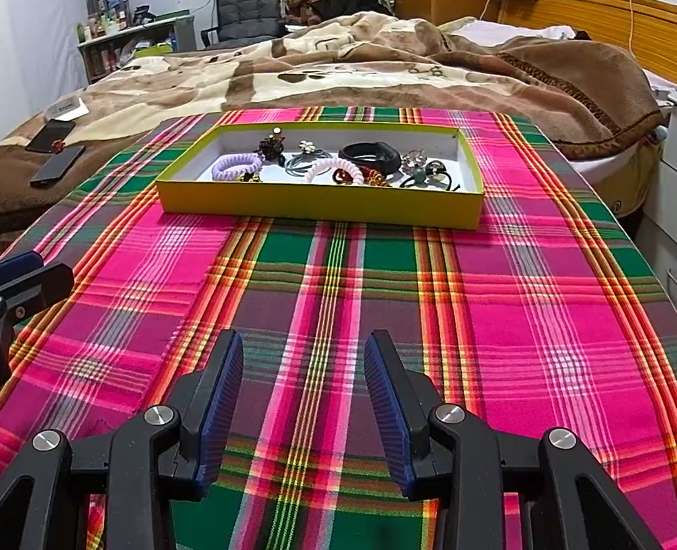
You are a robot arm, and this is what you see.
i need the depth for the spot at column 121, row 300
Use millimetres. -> Approx. 240 millimetres
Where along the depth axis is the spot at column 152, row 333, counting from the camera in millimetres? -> Approx. 218 millimetres
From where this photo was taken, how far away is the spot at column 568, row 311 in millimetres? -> Approx. 222 millimetres
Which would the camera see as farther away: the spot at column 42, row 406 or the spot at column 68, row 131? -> The spot at column 68, row 131
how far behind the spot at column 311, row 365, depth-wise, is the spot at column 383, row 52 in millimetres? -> Approx. 887 millimetres
